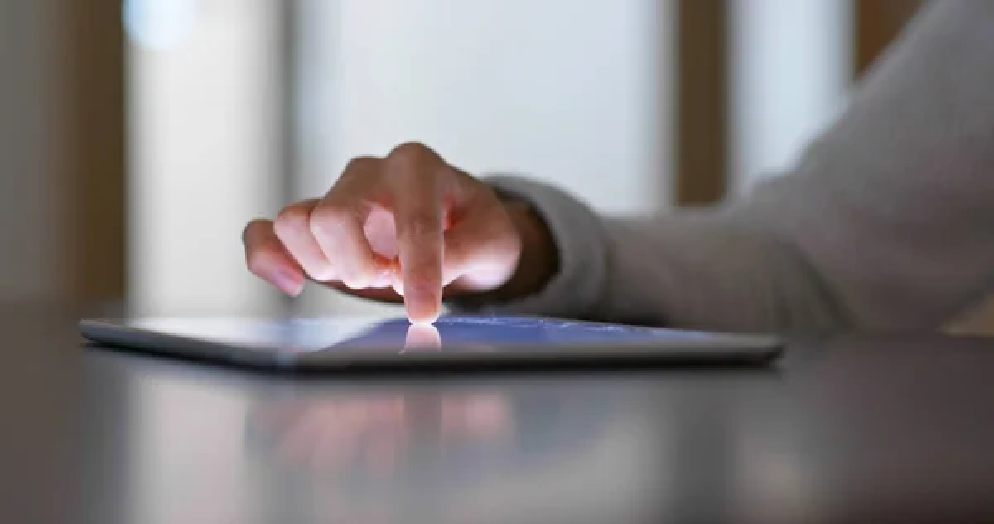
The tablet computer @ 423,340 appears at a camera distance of 27.9 in.
